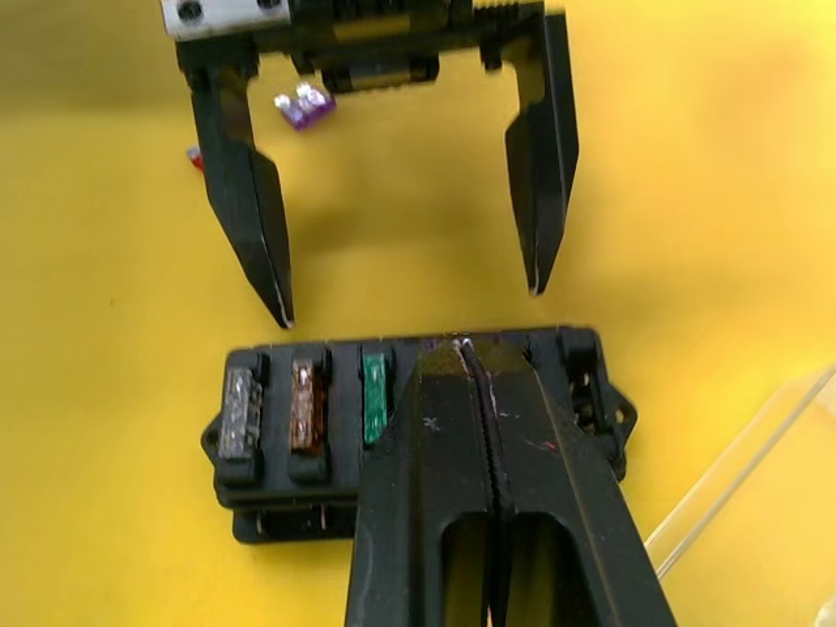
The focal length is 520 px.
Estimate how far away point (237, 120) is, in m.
0.14
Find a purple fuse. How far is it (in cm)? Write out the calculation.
Pixel: (302, 105)
Endpoints: (296, 89), (317, 121)
Span in pixels = √((317 - 296)² + (121 - 89)²) = 38 px
Real span ≈ 1.5 cm
Distance from the camera = focal length × real span / span in pixels = 520 × 1.5 / 38 = 20.5 cm
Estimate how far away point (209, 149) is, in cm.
13.5
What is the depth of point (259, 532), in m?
0.12
